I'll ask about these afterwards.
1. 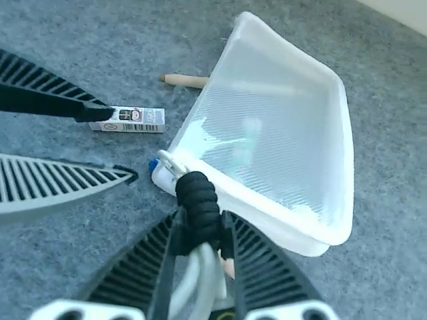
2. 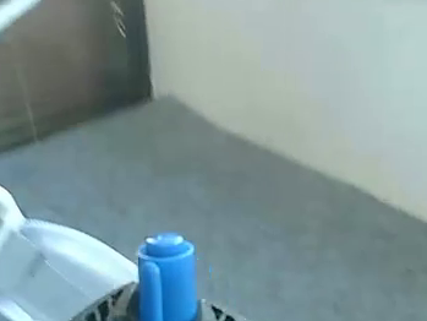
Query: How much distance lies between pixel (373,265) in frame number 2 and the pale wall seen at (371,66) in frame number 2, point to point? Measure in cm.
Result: 19.1
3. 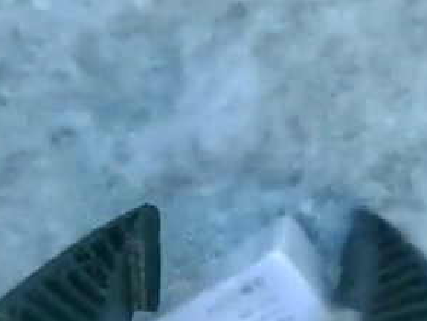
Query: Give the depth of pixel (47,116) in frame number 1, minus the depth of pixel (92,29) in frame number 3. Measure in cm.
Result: 13.5
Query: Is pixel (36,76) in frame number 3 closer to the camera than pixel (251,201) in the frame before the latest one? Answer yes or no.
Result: Yes
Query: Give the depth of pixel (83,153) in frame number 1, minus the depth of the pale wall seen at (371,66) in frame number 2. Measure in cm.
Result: -30.5
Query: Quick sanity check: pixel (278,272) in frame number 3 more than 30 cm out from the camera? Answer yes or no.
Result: No
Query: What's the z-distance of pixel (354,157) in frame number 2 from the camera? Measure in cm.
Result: 60.3
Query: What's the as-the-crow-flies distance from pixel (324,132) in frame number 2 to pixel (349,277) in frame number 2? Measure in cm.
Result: 18.5
